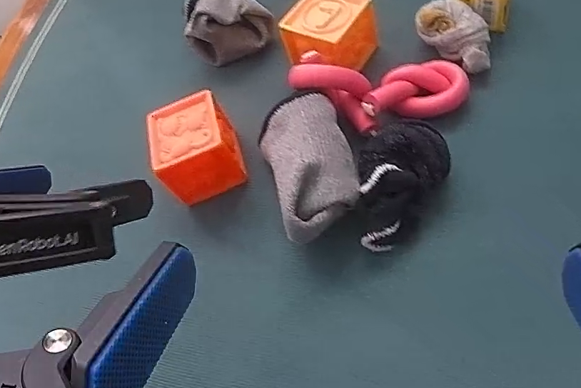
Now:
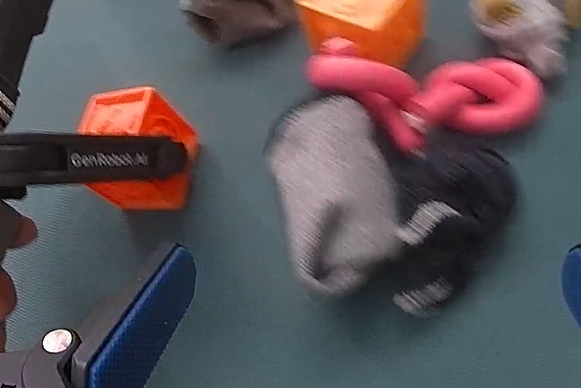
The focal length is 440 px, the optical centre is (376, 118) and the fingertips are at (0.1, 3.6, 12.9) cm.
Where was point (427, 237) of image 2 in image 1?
[375, 185]
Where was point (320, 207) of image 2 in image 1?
[301, 168]
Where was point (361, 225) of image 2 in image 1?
[331, 181]
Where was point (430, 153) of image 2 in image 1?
[381, 131]
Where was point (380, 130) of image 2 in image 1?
[342, 116]
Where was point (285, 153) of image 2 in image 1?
[274, 136]
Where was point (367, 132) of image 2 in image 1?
[334, 117]
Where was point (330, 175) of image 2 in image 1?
[307, 147]
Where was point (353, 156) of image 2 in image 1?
[324, 134]
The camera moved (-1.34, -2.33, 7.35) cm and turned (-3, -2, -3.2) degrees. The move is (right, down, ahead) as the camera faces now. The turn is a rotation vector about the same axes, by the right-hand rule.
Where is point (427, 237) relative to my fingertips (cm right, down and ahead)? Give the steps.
Same point in image 1: (375, 185)
Lens distortion: small
Without the rotation = (375, 185) rotated by (3, 2, 3.2) degrees = (387, 162)
Disparity in y = 162 - 237 = -75 px
Pixels from centre = 162 - 118 = 44 px
Depth = (focal length * move down - pixels from centre * move ahead) / disparity = (440 * (-2.33) - 44 * 7.35) / (-75) = (-1025.2 - 323.4) / (-75) = -1348.6 / (-75) = 18.0 cm
Right of the camera: about 2.2 cm
Down from the camera: about 5.0 cm
Offset = (right, down, depth) - fingertips = (2.2, 5.0, 18.0) - (0.1, 3.6, 12.9) = (2.1, 1.4, 5.1) cm
Between the fingers? no
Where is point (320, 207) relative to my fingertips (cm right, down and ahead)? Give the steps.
Same point in image 1: (301, 168)
Lens distortion: small
Without the rotation = (301, 168) rotated by (3, 2, 3.2) degrees = (315, 141)
Disparity in y = 141 - 207 = -66 px
Pixels from centre = 141 - 118 = 23 px
Depth = (focal length * move down - pixels from centre * move ahead) / disparity = (440 * (-2.33) - 23 * 7.35) / (-66) = (-1025.2 - 169.05) / (-66) = -1194.25 / (-66) = 18.1 cm
Right of the camera = (x - centre x) * depth / focal length = (320 - 376) * 18.1 / 440 = -2.3 cm
Down from the camera = (y - centre y) * depth / focal length = (207 - 118) * 18.1 / 440 = 3.7 cm
Offset = (right, down, depth) - fingertips = (-2.3, 3.7, 18.1) - (0.1, 3.6, 12.9) = (-2.4, 0.1, 5.2) cm
Between the fingers? no
